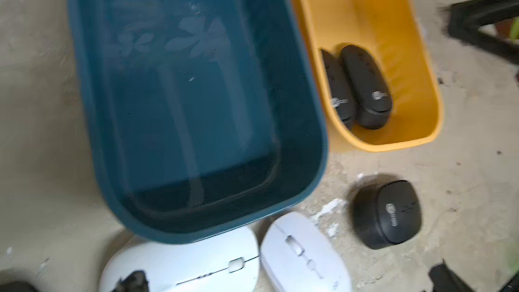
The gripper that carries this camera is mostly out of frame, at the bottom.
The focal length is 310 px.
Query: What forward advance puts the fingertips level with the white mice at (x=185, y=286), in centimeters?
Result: 7.4 centimeters from the fingertips.
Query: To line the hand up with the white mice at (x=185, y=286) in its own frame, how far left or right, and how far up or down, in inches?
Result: Move 2.9 inches to the left and 4.1 inches down.
